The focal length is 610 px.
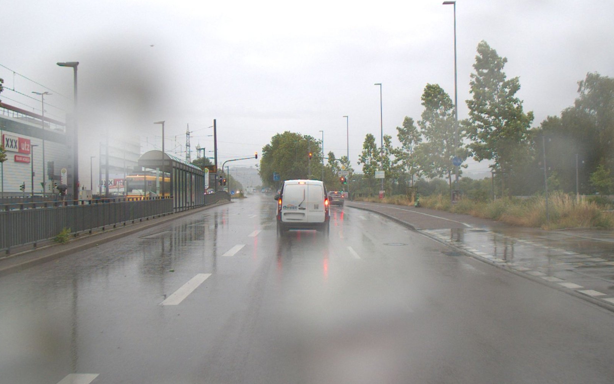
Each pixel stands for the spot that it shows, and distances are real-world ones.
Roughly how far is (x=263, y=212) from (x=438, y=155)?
27.4 m

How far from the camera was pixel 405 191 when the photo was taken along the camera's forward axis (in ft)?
189

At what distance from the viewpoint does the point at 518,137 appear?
29767 mm

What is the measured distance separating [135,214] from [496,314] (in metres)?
18.3

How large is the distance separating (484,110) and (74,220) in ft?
68.7

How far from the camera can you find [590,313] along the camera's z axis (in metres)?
7.90

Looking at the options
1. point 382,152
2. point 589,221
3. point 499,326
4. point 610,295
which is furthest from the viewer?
point 382,152

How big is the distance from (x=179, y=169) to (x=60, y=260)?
910 inches

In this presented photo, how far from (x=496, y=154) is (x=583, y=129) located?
47179mm

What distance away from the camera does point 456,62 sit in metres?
37.3

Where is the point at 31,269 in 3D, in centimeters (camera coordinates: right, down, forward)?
(-519, 139, 1165)

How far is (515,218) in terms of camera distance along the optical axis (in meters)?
24.1

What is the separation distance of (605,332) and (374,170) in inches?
2482

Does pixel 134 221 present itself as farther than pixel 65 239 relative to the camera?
Yes

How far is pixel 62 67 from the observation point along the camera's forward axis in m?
17.2

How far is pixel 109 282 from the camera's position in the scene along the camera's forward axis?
9.93 metres

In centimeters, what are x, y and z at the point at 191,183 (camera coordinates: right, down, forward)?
(-780, -56, 4168)

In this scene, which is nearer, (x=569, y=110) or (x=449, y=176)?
(x=449, y=176)

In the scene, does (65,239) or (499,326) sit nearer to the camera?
(499,326)

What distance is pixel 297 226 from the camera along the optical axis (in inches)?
757

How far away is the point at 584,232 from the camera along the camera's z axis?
22088 mm

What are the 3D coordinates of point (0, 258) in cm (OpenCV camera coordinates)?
(-580, 120, 1172)

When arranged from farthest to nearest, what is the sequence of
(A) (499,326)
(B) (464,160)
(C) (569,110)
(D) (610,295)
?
(C) (569,110), (B) (464,160), (D) (610,295), (A) (499,326)
